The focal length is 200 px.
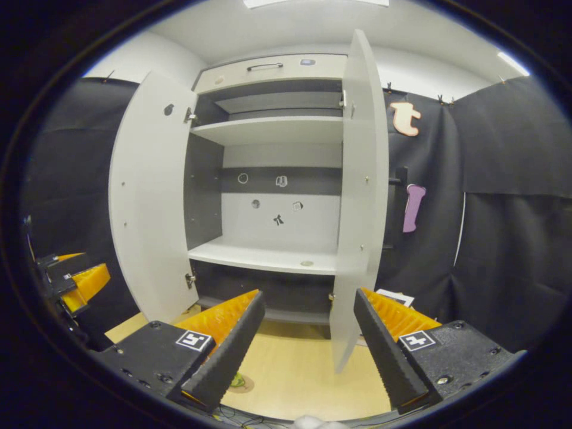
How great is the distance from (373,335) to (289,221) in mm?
682

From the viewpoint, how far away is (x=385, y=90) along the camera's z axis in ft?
2.721

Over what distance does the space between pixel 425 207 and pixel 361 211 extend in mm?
872

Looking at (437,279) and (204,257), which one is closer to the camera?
(204,257)

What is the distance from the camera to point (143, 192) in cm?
35.8

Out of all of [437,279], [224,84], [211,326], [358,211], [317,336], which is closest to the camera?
[211,326]

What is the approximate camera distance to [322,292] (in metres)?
0.707

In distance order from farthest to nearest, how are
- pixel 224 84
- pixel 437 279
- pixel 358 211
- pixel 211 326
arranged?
pixel 437 279 > pixel 224 84 > pixel 358 211 > pixel 211 326

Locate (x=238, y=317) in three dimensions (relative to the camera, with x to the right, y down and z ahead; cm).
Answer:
(-3.3, 7.4, 10.4)

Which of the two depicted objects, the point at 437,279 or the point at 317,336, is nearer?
the point at 317,336

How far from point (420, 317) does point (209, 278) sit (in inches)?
29.93

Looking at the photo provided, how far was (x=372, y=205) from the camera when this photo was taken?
0.687 ft

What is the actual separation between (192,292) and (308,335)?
18.62 inches

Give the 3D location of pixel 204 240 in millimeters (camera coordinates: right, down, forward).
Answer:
(-307, 107, 661)

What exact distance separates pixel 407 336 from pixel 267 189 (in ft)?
2.394

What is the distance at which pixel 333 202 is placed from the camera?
28.21 inches

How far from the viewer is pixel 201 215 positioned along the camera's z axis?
2.099 feet

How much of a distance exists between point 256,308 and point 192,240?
1.800ft

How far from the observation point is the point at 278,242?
2.441 feet

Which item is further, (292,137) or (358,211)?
(292,137)

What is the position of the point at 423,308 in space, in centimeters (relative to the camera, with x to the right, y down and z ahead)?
(91.6, 73.1, 88.7)

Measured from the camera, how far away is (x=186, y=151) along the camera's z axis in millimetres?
501

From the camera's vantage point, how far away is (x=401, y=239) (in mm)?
912
